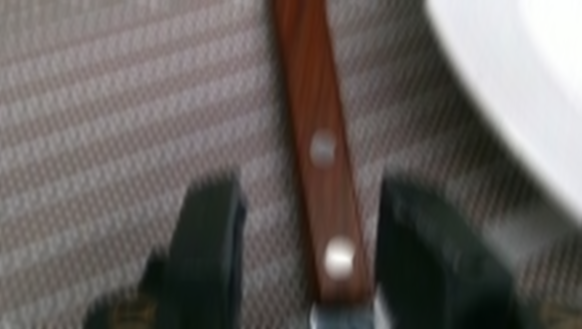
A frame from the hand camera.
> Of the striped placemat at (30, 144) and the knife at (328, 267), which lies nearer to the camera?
The knife.
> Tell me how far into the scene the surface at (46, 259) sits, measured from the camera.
Around 12.0 cm.
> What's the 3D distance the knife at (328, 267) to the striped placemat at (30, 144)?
Around 7.6 cm.
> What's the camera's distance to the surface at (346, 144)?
Around 13.6 cm.
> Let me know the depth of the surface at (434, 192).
Around 9.4 cm.
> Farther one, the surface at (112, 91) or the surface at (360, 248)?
The surface at (112, 91).
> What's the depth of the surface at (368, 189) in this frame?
Around 13.9 cm.
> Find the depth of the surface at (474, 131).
Around 15.3 cm.
